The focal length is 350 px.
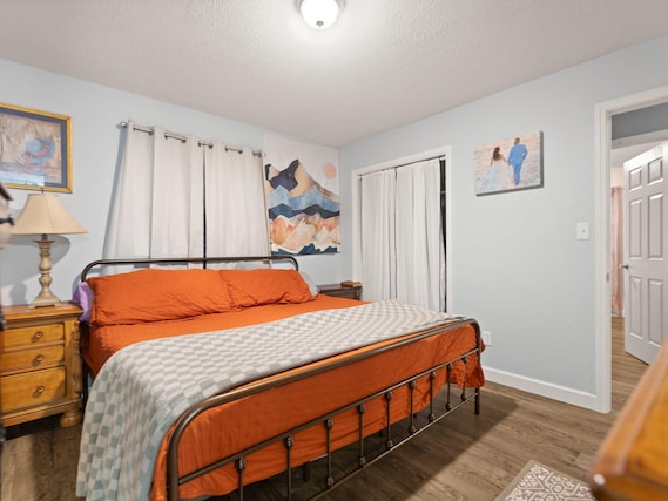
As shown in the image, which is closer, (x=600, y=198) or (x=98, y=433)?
(x=98, y=433)

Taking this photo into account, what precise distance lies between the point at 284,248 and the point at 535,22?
9.17ft

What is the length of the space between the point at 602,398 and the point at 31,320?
3.65 meters

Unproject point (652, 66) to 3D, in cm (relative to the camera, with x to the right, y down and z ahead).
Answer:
(199, -115, 214)

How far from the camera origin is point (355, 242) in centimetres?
417

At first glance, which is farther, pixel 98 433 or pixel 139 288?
pixel 139 288

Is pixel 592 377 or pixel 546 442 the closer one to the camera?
pixel 546 442

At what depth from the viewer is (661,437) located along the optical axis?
0.28 metres

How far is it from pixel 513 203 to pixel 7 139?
12.0 ft

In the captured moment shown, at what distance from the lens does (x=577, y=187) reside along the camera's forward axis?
2448 mm

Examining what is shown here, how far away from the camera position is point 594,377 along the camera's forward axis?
2.36 metres

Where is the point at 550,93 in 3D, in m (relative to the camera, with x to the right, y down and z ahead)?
(1.61, -1.17, 2.58)

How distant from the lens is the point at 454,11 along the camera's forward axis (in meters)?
1.90

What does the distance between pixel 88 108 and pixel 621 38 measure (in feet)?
12.1

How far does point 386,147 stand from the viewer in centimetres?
380

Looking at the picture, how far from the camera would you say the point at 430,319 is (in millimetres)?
2066

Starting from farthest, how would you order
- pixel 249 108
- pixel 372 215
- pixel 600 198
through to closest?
pixel 372 215 → pixel 249 108 → pixel 600 198

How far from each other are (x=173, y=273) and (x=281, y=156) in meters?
1.77

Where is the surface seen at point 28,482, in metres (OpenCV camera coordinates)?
(-1.45, 1.11, 1.72)

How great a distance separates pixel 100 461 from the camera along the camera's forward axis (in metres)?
1.37

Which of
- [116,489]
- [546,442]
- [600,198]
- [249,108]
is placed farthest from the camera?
[249,108]

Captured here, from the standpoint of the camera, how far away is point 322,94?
2920mm

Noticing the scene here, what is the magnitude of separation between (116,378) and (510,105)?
10.3 feet
